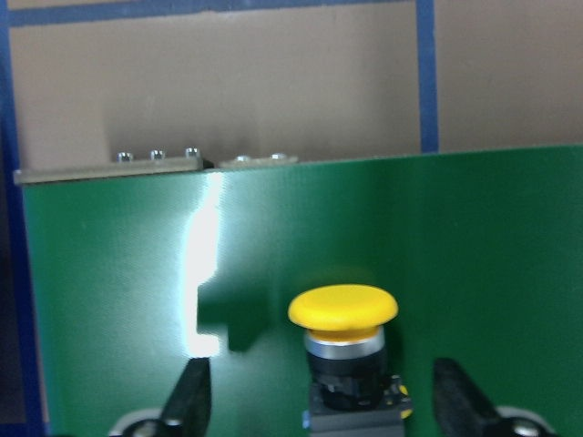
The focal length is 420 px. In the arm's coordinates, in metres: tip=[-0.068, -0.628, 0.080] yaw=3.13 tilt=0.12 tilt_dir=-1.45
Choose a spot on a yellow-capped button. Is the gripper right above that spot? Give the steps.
Yellow-capped button: pixel (347, 307)
Spot straight below the gripper: (326, 371)
Error right in the picture: about 0.008 m
Error up in the picture: about 0.025 m
Picture right, in the arm's axes = (cos(yaw), sin(yaw)) = (cos(3.13), sin(3.13)) = (-1.000, 0.012)
Picture up, in the arm's axes = (-sin(yaw), cos(yaw)) = (-0.012, -1.000)
Move = error right * picture right + error up * picture up = 0.008 * (-1.000, 0.012) + 0.025 * (-0.012, -1.000) = (-0.008, -0.025) m
New position = tip + move = (-0.068, -0.628) + (-0.008, -0.025) = (-0.076, -0.653) m
Length of the move = sqrt((-0.008)^2 + (-0.025)^2) = 0.026 m
Lined up (within 0.02 m)? 0.026 >= 0.02, so no
